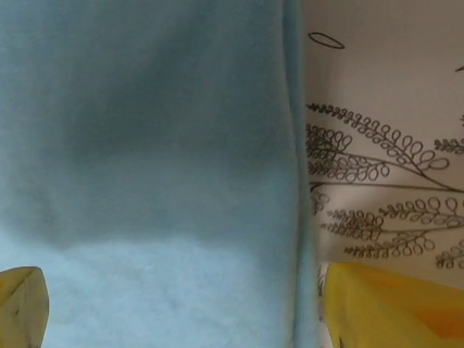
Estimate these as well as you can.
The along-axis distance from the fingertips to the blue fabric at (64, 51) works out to 1.1 in.
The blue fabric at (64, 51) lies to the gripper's left.
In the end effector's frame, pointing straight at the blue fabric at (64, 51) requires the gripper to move up.
